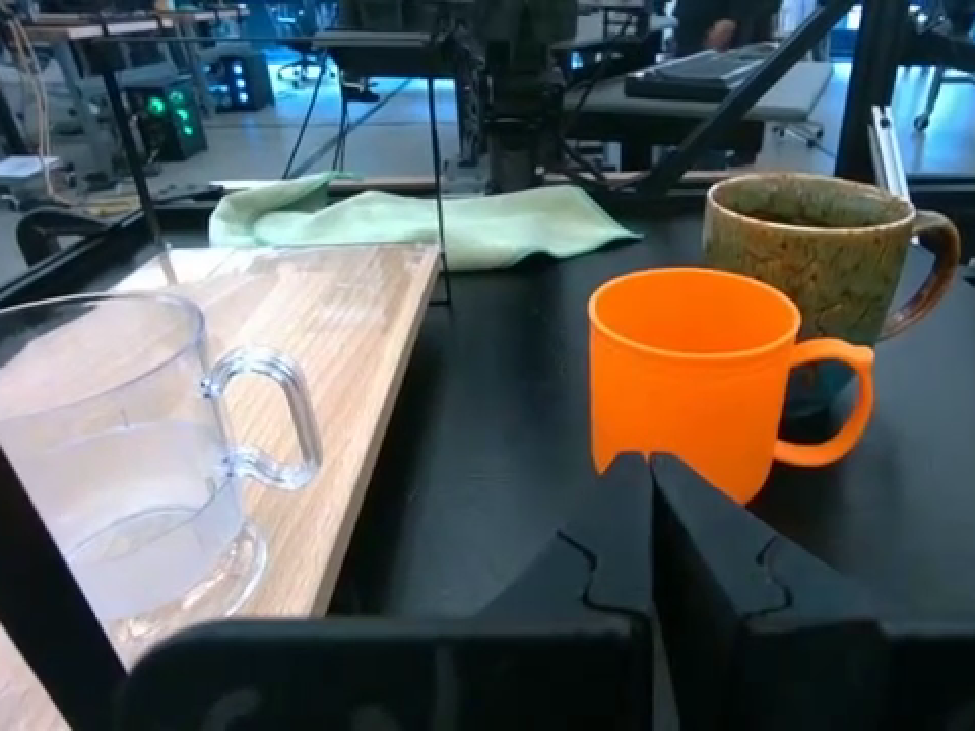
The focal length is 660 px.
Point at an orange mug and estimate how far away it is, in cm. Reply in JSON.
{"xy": [716, 386], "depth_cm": 24.3}
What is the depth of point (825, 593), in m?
0.061
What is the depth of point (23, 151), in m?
3.380
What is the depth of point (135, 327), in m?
0.186
